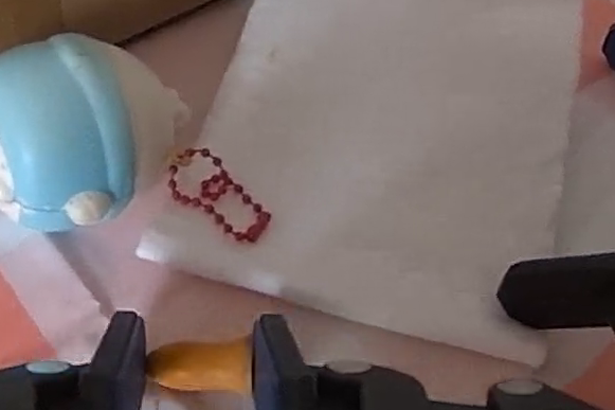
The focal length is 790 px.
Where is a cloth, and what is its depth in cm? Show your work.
Location: (395, 100)
Edges: (216, 96), (562, 180)
Apparent span = sqrt((562 - 216)**2 + (180 - 96)**2) = 356 px
True span ~ 9.7 cm
Distance from the camera = focal length * true span / apparent span = 790 * 9.7 / 356 = 21.5 cm
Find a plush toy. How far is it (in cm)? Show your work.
Location: (71, 124)
Edges: (1, 54), (130, 199)
Apparent span = sqrt((130 - 1)**2 + (199 - 54)**2) = 194 px
True span ~ 4.4 cm
Distance from the camera = focal length * true span / apparent span = 790 * 4.4 / 194 = 17.9 cm
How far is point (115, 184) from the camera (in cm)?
17.4
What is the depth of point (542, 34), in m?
0.208
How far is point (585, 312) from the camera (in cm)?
15.3
